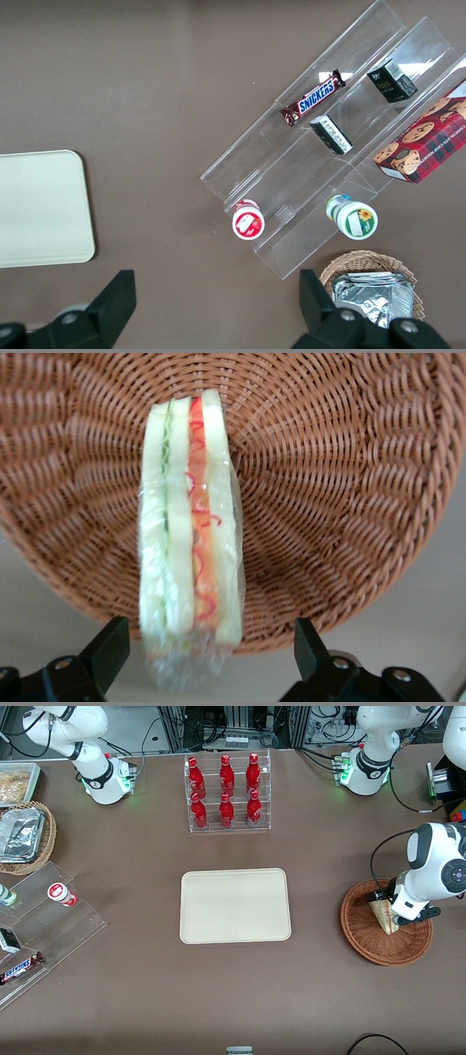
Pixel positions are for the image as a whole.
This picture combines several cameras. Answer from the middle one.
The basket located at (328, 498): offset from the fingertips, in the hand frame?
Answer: 8.3 centimeters right, 6.8 centimeters up, 6.3 centimeters forward.
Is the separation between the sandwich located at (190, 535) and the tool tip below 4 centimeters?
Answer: No.
